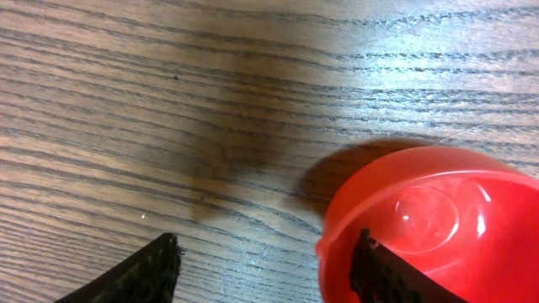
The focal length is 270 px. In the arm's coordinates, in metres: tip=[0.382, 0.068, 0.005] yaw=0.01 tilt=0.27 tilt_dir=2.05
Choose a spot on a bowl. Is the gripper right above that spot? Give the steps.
Bowl: pixel (444, 203)
Spot straight below the gripper: (271, 233)
Gap right in the image ≈ 0.058 m
Gap up in the image ≈ 0.017 m
Image right, in the arm's axes = (cos(yaw), sin(yaw)) = (cos(0.01), sin(0.01)) = (1.000, 0.010)
Image up, in the arm's axes = (-sin(yaw), cos(yaw)) = (-0.010, 1.000)
Move = gap right · image right + gap up · image up = 0.058 · (1.000, 0.010) + 0.017 · (-0.010, 1.000) = (0.058, 0.018) m
New position = tip + move = (0.382, 0.068) + (0.058, 0.018) = (0.440, 0.086) m
Length of the move = √(0.058² + 0.018²) = 0.061 m
Lined up (within 0.02 m)? 0.061 ≥ 0.02, so no
